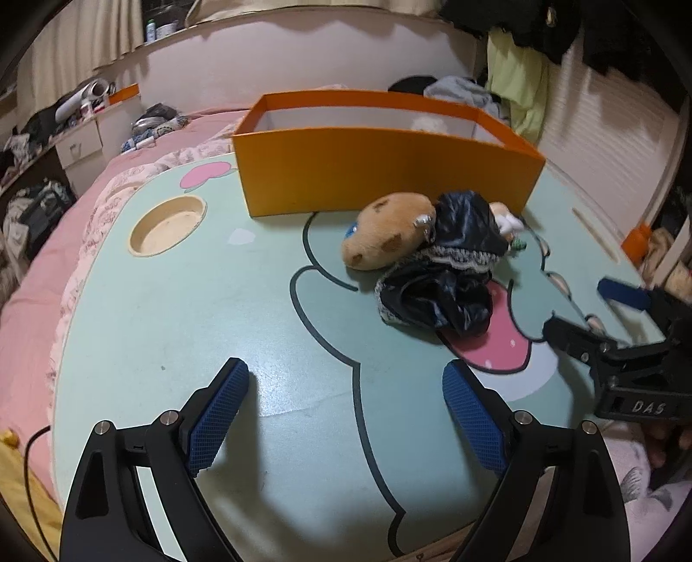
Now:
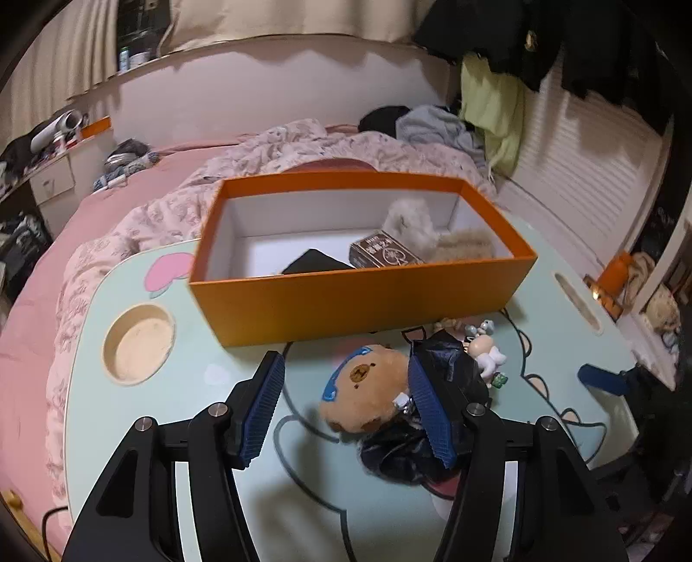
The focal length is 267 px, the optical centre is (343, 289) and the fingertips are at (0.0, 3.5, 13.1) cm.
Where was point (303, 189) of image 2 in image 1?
[333, 104]
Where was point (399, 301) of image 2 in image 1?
[416, 172]
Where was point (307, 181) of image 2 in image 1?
[337, 98]
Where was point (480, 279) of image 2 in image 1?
[492, 168]
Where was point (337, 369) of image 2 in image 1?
[359, 213]
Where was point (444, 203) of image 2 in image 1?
[463, 129]
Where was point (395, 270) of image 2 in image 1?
[409, 134]
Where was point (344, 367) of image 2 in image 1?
[366, 208]
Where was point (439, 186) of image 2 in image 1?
[457, 112]
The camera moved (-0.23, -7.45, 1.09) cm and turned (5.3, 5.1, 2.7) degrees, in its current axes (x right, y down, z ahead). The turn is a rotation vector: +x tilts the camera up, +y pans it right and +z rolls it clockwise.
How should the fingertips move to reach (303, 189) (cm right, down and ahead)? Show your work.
In image 1: (333, 104)
Lens distortion: too large to triangulate
Depth by eye: about 22.4 cm
Right of the camera: about -3.6 cm
Down from the camera: about -9.0 cm
Offset = (right, down, depth) - fingertips = (-3.6, -9.0, 22.4) - (0.0, 3.5, 13.1) = (-3.6, -12.5, 9.3) cm
Would closing now pinch that exact spot? no
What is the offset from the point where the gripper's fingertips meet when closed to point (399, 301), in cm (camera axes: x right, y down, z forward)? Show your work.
In image 1: (416, 172)
Lens distortion: too large to triangulate
Depth by eye: about 16.3 cm
Right of the camera = (x - centre x) * depth / focal length = (399 - 343) * 16.3 / 267 = 3.4 cm
Down from the camera = (y - centre y) * depth / focal length = (301 - 289) * 16.3 / 267 = 0.7 cm
Offset = (right, down, depth) - fingertips = (3.4, 0.7, 16.3) - (0.0, 3.5, 13.1) = (3.4, -2.8, 3.2) cm
Would closing now pinch that exact spot? no
